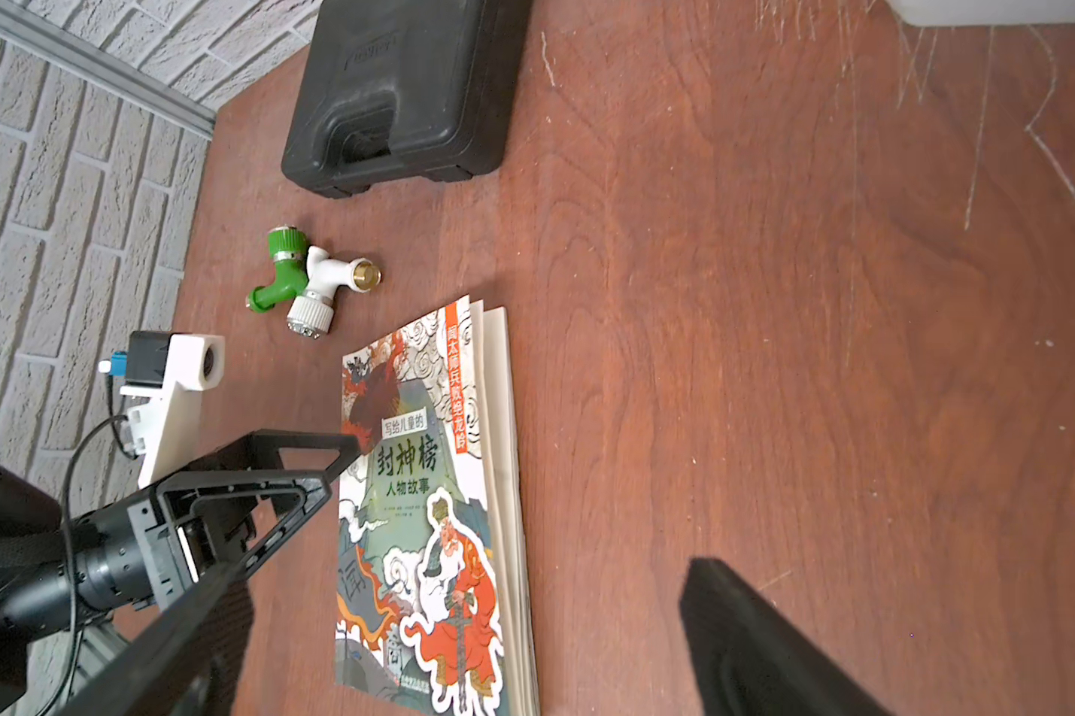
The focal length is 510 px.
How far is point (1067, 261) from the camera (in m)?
0.195
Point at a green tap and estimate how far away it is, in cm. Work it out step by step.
Pixel: (290, 242)
Edge pixels: (272, 308), (297, 230)
Apparent size = sqrt((297 - 272)^2 + (308 - 230)^2) = 82 px
Real size ≈ 8.5 cm
Distance from the camera = focal length * real size / apparent size = 510 * 8.5 / 82 = 52.9 cm
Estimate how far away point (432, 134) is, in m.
0.352
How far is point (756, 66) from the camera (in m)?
0.282
